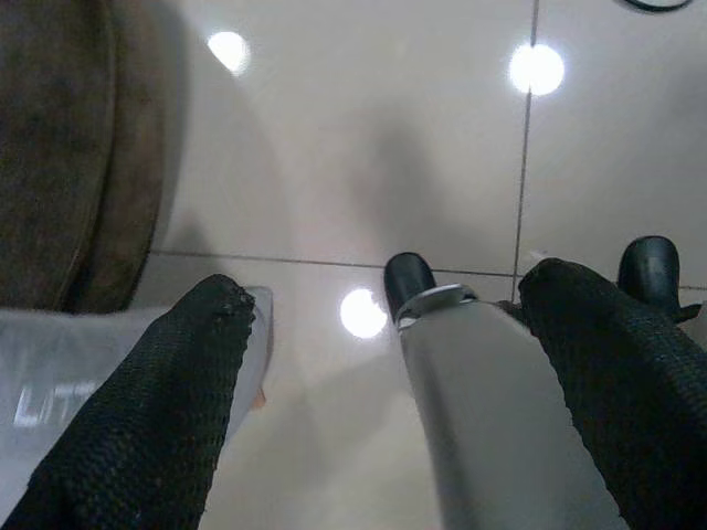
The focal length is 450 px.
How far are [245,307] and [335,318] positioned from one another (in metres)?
0.520

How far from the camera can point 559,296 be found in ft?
0.300

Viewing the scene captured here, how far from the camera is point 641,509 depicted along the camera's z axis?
6.5 centimetres

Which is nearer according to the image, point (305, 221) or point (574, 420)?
point (574, 420)

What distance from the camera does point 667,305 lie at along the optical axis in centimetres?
56.8

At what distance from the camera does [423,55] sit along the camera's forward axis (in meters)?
0.584

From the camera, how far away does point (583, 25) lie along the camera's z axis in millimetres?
579

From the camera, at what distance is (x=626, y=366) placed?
0.069 meters

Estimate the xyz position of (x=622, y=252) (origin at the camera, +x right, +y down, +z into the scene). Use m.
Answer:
(0.356, -0.018, 0.600)

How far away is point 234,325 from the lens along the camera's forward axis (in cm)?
9.0

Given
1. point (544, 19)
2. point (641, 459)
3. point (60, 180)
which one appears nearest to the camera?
point (641, 459)

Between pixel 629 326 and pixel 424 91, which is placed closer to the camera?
pixel 629 326

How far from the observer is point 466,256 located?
60.7 centimetres

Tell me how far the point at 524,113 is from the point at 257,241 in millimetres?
392

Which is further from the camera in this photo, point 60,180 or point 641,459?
point 60,180

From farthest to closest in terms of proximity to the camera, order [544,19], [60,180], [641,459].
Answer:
[544,19], [60,180], [641,459]

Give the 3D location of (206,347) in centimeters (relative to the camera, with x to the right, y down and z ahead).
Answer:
(-2.6, 1.4, 7.6)

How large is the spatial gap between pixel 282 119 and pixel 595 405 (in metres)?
0.583

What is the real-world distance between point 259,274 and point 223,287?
527mm

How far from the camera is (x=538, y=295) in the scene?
0.330 ft

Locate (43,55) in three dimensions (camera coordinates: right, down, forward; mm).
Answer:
(-242, -162, 346)

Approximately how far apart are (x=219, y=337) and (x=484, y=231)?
56.0 cm
